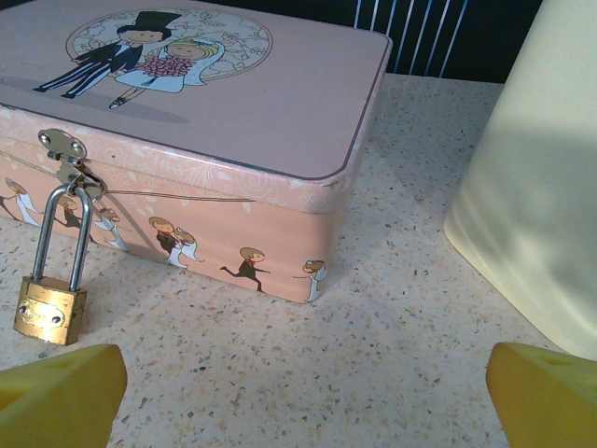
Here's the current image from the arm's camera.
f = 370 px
Prompt: For the gripper to back away from the cream holder at (541, 177), is the correct image-space direction up or down?
Response: down

Prompt: Does the tiny brass padlock at (48, 313) fall outside a 5.9 cm radius around the gripper's fingertips?
Response: yes

Prompt: Which vertical direction in the frame gets the pink picture box at (233, 103) over to the tiny brass padlock at (48, 313)?
Response: down

Prompt: In the wrist camera image, does the tiny brass padlock at (48, 313) need to be moved right or left to be at the pink picture box at (233, 103)?
Response: right

